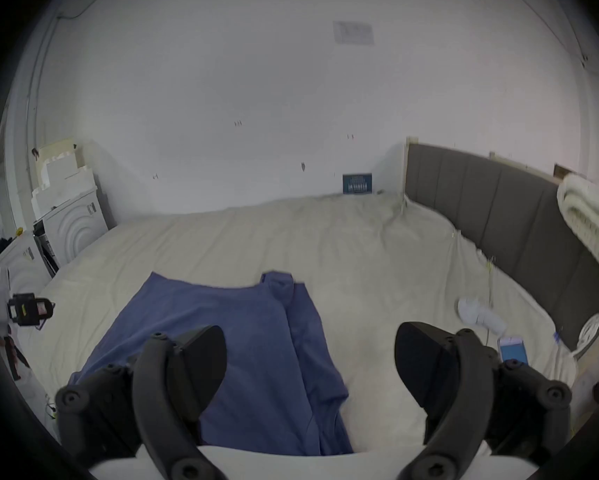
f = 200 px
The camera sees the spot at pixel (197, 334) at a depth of 78 mm.
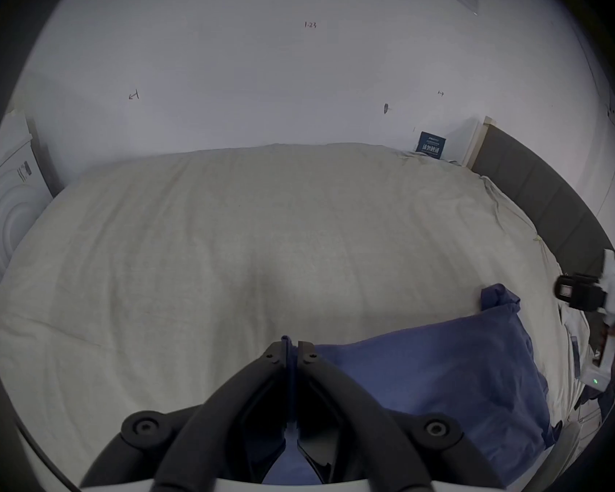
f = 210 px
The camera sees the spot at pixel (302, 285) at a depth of 286 mm.
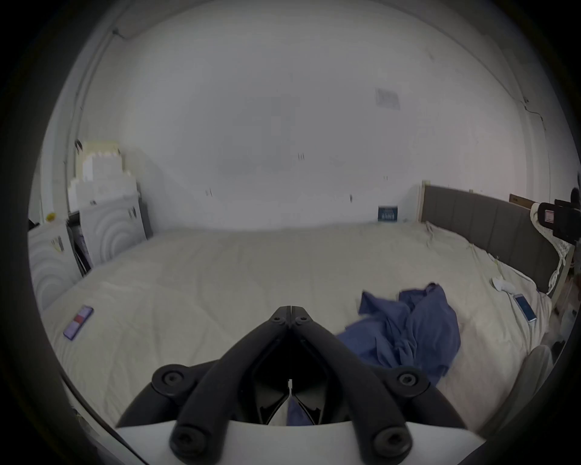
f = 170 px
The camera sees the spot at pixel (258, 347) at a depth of 65 mm.
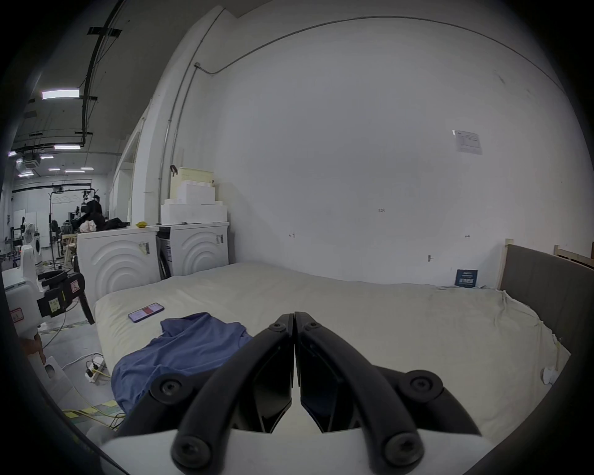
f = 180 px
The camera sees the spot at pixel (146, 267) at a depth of 831 mm.
